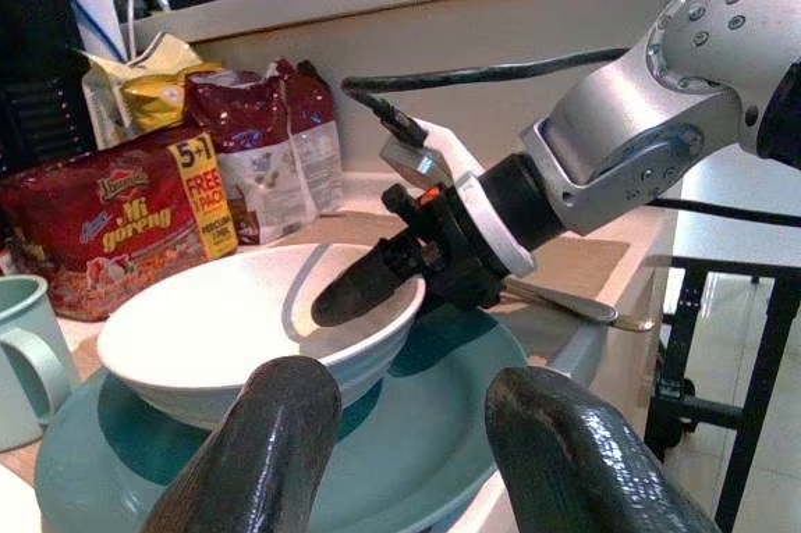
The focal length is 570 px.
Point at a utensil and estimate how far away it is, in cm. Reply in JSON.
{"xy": [185, 341], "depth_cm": 31.9}
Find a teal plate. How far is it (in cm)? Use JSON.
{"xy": [413, 455], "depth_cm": 24.6}
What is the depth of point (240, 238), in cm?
58.0
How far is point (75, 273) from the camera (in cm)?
44.4
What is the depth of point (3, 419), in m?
0.305
